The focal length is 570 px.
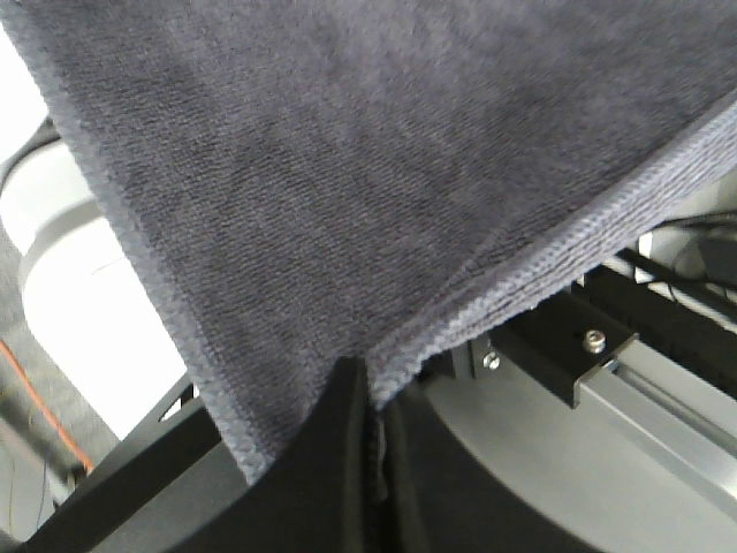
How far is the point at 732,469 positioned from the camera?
24.3 cm

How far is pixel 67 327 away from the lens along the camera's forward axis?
0.433m

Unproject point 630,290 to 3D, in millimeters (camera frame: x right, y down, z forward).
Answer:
(202, 30, 438)

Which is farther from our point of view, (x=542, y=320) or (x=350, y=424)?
(x=542, y=320)

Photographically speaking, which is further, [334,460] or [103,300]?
[103,300]

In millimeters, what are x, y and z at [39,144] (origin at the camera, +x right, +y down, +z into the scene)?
(-263, -86, 461)

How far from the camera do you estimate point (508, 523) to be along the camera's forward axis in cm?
6.4

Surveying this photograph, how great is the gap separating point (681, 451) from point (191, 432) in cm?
23.0

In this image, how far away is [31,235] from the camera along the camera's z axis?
0.435 meters

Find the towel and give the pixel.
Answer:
(344,160)

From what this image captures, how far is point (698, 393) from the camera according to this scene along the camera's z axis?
27.2 cm

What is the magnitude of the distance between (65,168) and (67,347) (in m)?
0.140

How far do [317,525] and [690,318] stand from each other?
1.386 ft

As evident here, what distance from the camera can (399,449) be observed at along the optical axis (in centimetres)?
8.3

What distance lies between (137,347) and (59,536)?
0.229 m

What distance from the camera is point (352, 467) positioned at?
78 millimetres

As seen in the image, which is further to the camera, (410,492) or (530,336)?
(530,336)

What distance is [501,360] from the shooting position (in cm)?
32.7
